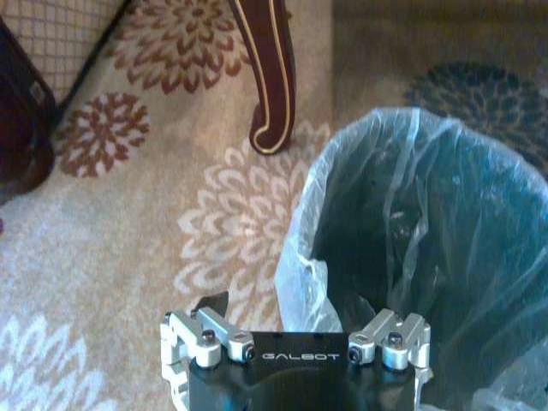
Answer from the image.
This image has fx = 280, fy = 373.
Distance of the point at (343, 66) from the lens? The depth is 29.6 in.
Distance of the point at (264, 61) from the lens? The depth is 19.2 in.
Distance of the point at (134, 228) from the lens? The depth is 20.6 in.
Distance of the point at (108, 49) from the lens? The depth is 31.3 in.
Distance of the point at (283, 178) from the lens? The depth is 22.0 in.
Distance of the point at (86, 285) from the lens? The depth is 18.6 in.
